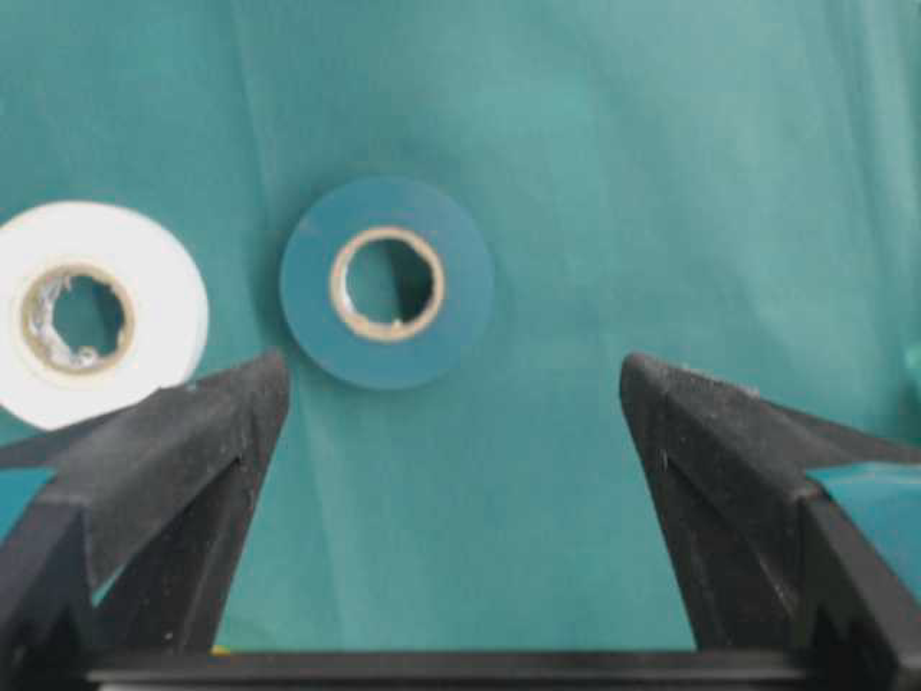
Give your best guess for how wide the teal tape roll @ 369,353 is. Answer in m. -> 0.071
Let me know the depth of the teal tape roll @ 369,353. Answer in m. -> 0.310
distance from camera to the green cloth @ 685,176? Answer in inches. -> 12.8
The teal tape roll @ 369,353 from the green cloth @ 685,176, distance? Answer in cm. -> 12.8
